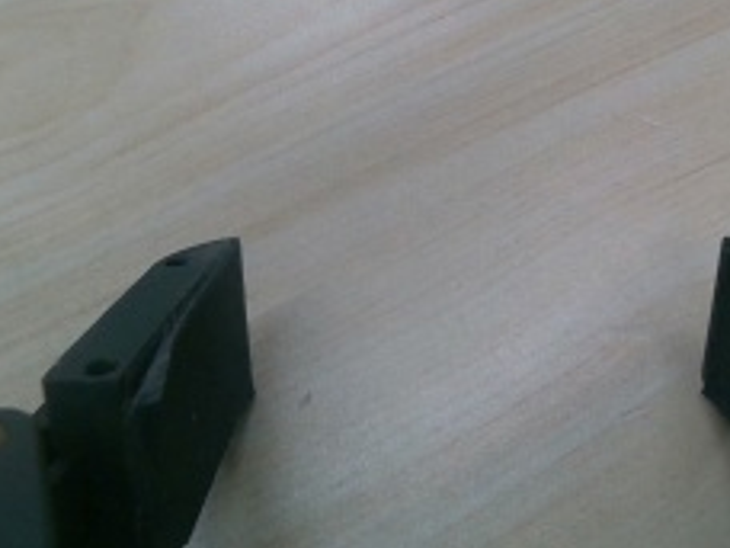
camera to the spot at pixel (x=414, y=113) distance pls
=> 5.2 in
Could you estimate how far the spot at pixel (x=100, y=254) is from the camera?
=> 4.8 in
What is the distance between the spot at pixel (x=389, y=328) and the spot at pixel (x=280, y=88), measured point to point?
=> 2.2 in
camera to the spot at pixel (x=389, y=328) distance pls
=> 4.4 in
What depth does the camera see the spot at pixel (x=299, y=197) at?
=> 4.9 in
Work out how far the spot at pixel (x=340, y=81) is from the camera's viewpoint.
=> 5.4 in
